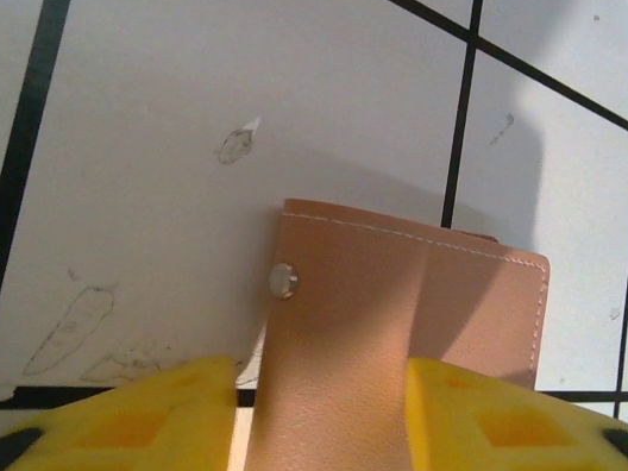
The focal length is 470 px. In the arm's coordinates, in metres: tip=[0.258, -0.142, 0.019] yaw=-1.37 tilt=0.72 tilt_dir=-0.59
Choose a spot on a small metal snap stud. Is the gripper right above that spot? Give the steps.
Small metal snap stud: at (282, 280)
Where the gripper would land: (318, 379)
Gap right in the picture ~ -0.009 m
Gap up in the picture ~ 0.020 m
Picture right, in the arm's axes = (cos(yaw), sin(yaw)) = (cos(-1.37), sin(-1.37)) = (0.199, -0.980)
Picture up, in the arm's axes = (-sin(yaw), cos(yaw)) = (0.980, 0.199)
Move = gap right * picture right + gap up * picture up = -0.009 * (0.199, -0.980) + 0.020 * (0.980, 0.199) = (0.018, 0.013) m
Goal = tip + move = (0.258, -0.142) + (0.018, 0.013) = (0.276, -0.129) m
Length of the move = sqrt(0.018**2 + 0.013**2) = 0.022 m
Lined up (within 0.02 m)? 0.022 >= 0.02, so no
